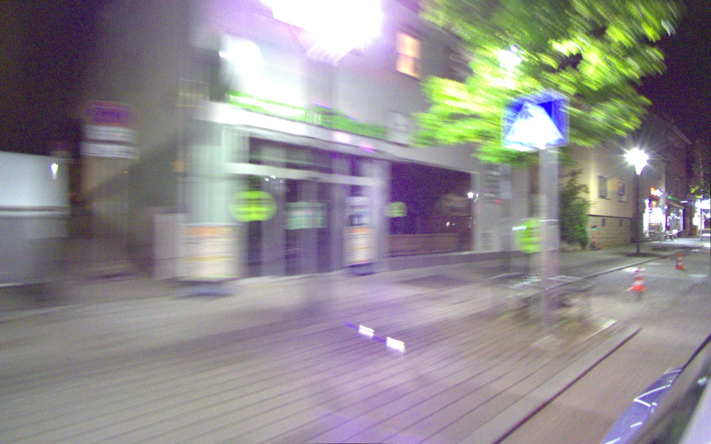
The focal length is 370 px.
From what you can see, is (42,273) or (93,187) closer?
(42,273)

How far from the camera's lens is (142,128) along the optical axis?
33.8 ft

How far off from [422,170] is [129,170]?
10185mm

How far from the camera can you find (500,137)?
568 centimetres

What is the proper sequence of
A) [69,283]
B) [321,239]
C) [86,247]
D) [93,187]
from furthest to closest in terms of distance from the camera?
[93,187] > [86,247] > [69,283] > [321,239]

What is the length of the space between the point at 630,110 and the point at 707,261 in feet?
43.1

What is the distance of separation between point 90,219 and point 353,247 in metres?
11.9

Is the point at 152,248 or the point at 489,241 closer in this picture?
the point at 152,248

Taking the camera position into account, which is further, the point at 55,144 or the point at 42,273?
the point at 55,144

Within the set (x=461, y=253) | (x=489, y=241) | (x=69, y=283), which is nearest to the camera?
(x=69, y=283)

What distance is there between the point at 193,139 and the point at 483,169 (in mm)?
9680

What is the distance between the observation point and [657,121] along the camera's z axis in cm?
3439

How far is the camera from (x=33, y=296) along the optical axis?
18.2 ft

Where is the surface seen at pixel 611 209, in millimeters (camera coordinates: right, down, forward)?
(15393, -463, 21674)

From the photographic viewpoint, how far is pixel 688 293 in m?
7.50

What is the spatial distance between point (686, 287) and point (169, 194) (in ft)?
38.3

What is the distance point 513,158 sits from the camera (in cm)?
508

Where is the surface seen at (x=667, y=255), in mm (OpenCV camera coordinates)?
(13791, 1572, 16033)

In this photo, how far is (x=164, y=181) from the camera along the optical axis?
333 inches

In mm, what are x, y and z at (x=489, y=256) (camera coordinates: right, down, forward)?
(4870, 1297, 12904)

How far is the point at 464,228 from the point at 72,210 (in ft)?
59.4

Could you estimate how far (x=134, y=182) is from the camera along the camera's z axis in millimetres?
11253

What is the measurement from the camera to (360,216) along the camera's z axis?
950 cm
